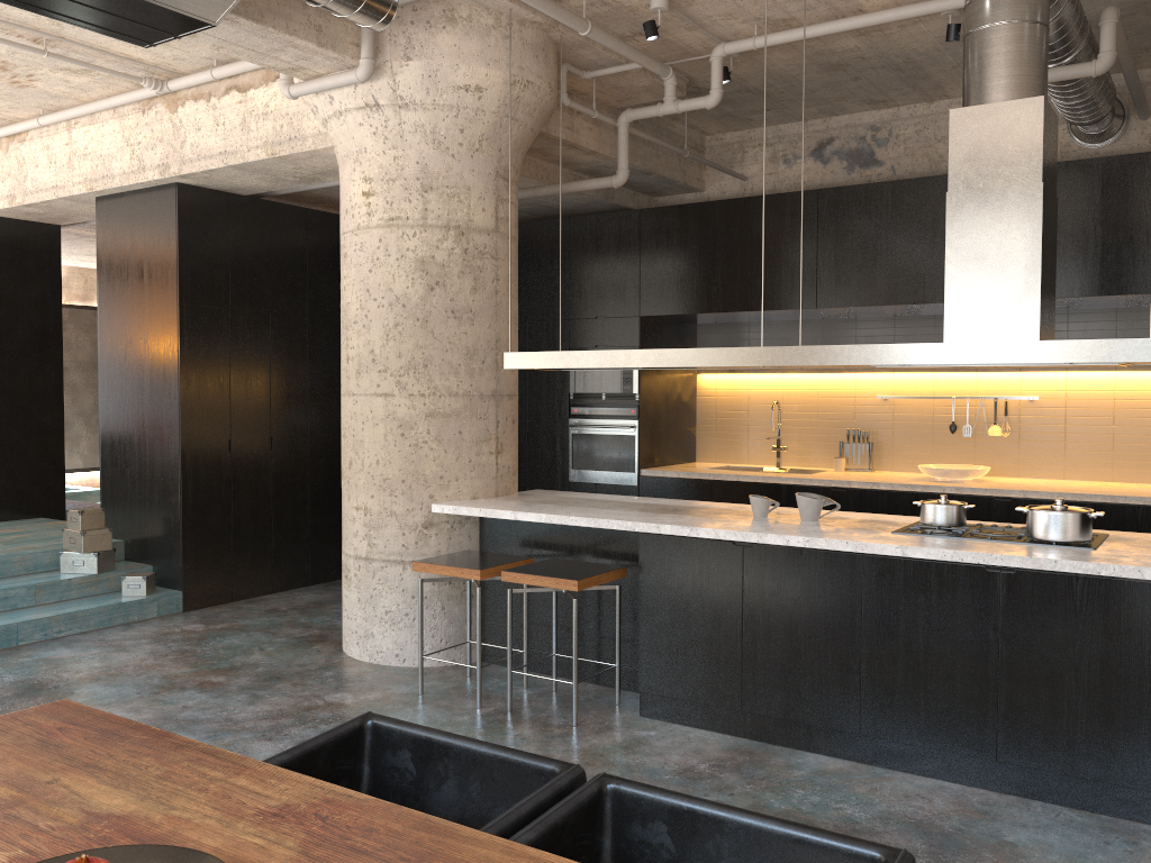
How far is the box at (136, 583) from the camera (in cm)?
694.6
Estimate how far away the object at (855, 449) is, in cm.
788.5
